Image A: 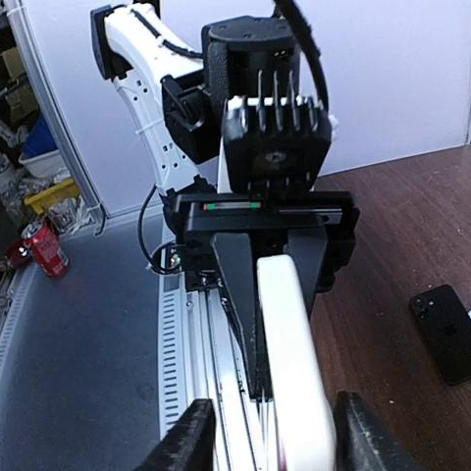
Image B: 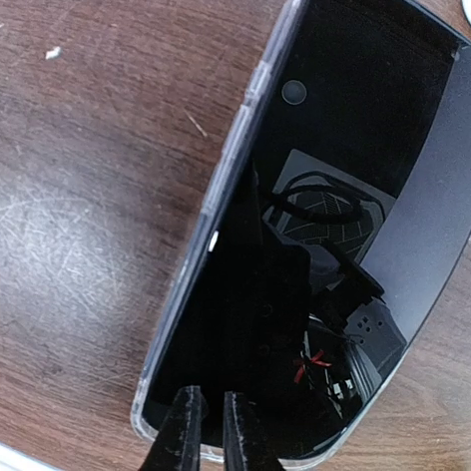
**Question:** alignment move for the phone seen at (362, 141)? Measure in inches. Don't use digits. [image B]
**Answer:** Right two inches; up three inches.

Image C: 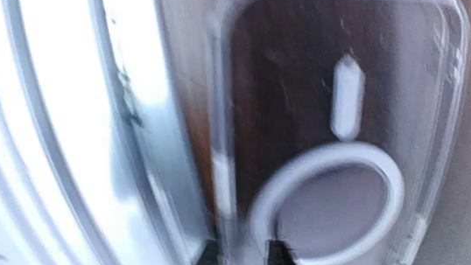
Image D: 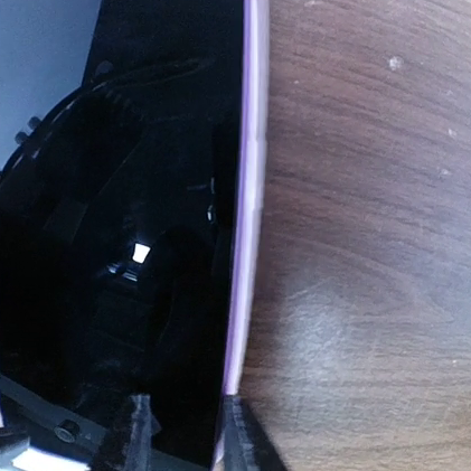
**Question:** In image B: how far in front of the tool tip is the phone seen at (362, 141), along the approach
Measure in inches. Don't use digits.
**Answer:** One inch.

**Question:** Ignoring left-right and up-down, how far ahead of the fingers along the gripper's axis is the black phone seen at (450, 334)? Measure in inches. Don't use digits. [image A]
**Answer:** Nine inches.

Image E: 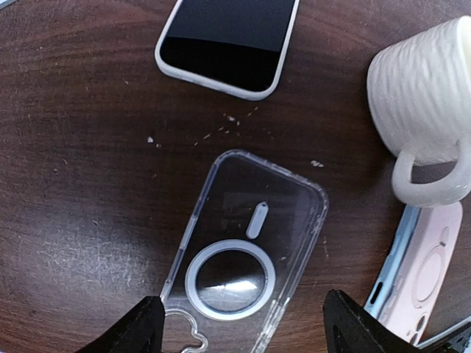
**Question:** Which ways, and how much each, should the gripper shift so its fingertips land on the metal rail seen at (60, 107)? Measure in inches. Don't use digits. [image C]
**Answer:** Left two inches; up two inches; forward zero inches.

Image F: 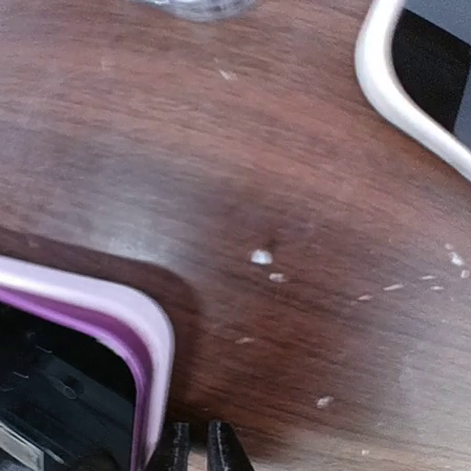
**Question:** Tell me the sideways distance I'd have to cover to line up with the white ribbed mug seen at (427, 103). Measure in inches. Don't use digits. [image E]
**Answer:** Right four inches.

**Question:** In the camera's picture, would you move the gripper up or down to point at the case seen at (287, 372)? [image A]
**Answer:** Up.

